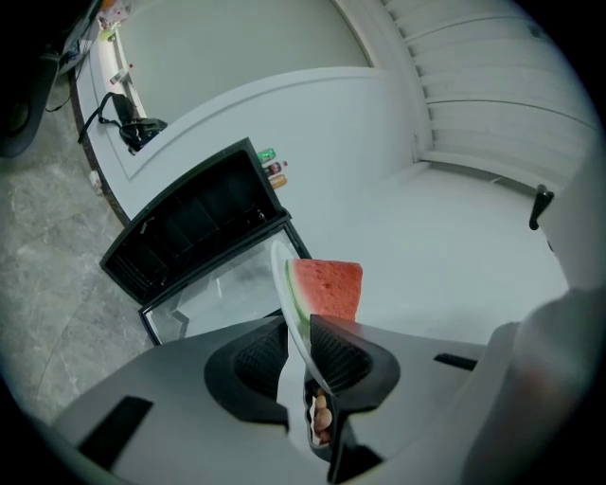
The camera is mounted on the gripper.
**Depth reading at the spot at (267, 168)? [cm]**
Roughly 85.9 cm.

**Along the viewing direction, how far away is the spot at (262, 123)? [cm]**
Roughly 77.0 cm.

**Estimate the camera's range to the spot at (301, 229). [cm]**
Roughly 115.1 cm.

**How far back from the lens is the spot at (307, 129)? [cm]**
Roughly 86.2 cm.

